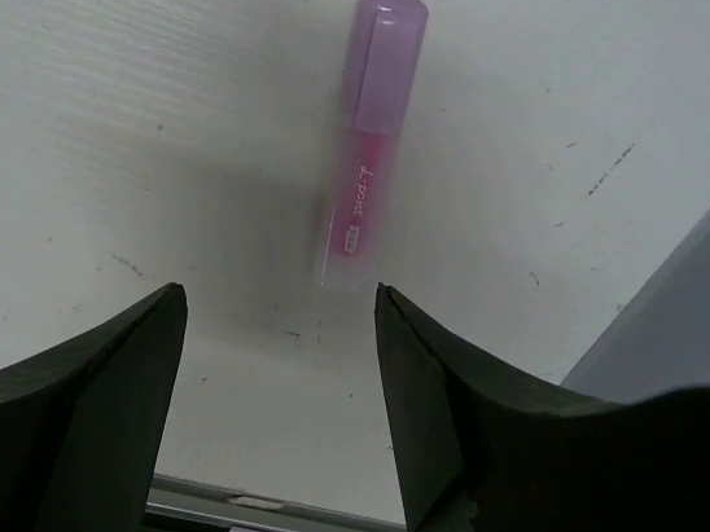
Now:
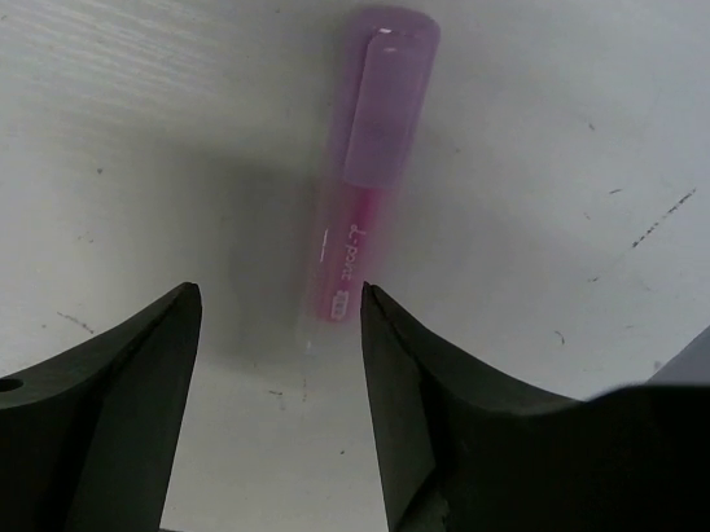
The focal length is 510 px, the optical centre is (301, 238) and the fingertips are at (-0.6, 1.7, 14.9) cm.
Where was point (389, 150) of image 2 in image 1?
[391, 103]
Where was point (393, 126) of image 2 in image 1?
[393, 82]
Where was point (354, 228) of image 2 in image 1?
[363, 169]
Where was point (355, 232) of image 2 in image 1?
[364, 173]
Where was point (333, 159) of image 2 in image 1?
[347, 113]
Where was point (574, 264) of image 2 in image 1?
[542, 210]
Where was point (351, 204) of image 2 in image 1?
[360, 152]
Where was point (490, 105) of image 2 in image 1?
[467, 74]
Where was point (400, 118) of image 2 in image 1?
[399, 76]
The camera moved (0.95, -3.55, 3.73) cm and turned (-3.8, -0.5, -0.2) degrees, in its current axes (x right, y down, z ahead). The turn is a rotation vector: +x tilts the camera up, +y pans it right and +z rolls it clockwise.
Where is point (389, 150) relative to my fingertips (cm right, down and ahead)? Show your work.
In image 1: (391, 103)
Lens distortion: small
Corrected for the turn = (391, 103) rotated by (3.8, 0.5, 0.2) degrees = (398, 66)
Shift in y = 66 - 150 = -84 px
Pixels from centre = 66 - 238 = -172 px
Depth = (focal length * move down - pixels from centre * move ahead) / shift = (510 * (-3.55) - (-172) * 3.73) / (-84) = (-1810.5 - (-641.56)) / (-84) = -1168.94 / (-84) = 13.9 cm
Right of the camera = (x - centre x) * depth / focal length = (389 - 301) * 13.9 / 510 = 2.4 cm
Down from the camera = (y - centre y) * depth / focal length = (150 - 238) * 13.9 / 510 = -2.4 cm
From the fingertips = (right, down, depth) - fingertips = (2.4, -2.4, 13.9) - (-0.6, 1.7, 14.9) = (3.0, -4.1, -1.0) cm
Would the fingertips close on that exact spot? no
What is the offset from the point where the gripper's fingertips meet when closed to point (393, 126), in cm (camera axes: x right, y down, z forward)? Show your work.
In image 1: (393, 82)
Lens distortion: small
Corrected for the turn = (393, 82) rotated by (3.8, 0.5, 0.2) degrees = (400, 44)
Shift in y = 44 - 126 = -82 px
Pixels from centre = 44 - 238 = -194 px
Depth = (focal length * move down - pixels from centre * move ahead) / shift = (510 * (-3.55) - (-194) * 3.73) / (-82) = (-1810.5 - (-723.62)) / (-82) = -1086.88 / (-82) = 13.3 cm
Right of the camera = (x - centre x) * depth / focal length = (393 - 301) * 13.3 / 510 = 2.4 cm
Down from the camera = (y - centre y) * depth / focal length = (126 - 238) * 13.3 / 510 = -2.9 cm
From the fingertips = (right, down, depth) - fingertips = (2.4, -2.9, 13.3) - (-0.6, 1.7, 14.9) = (3.0, -4.6, -1.6) cm
Would the fingertips close on that exact spot? no
